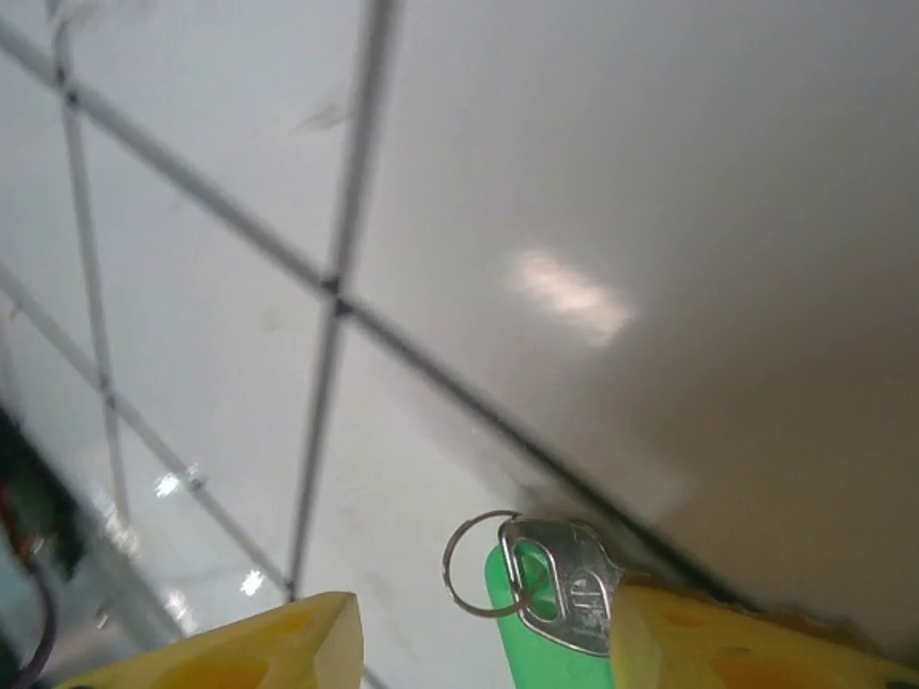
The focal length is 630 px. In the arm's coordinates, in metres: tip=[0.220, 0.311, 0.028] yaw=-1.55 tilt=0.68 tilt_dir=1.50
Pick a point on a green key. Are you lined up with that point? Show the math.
Green key: at (560, 661)
Spot straight below the gripper: (539, 572)
Gap right in the image ≈ 0.005 m
Gap up in the image ≈ -0.018 m
Image right, in the arm's axes = (cos(yaw), sin(yaw)) = (cos(-1.55), sin(-1.55)) = (0.021, -1.000)
Image up, in the arm's axes = (-sin(yaw), cos(yaw)) = (1.000, 0.021)
Move = gap right × image right + gap up × image up = 0.005 × (0.021, -1.000) + (-0.018) × (1.000, 0.021) = (-0.018, -0.005) m
New position = tip + move = (0.220, 0.311) + (-0.018, -0.005) = (0.202, 0.306) m
Distance to move = √((-0.018)² + (-0.005)²) = 0.019 m
Lined up (within 0.02 m)? 0.019 < 0.02, so yes
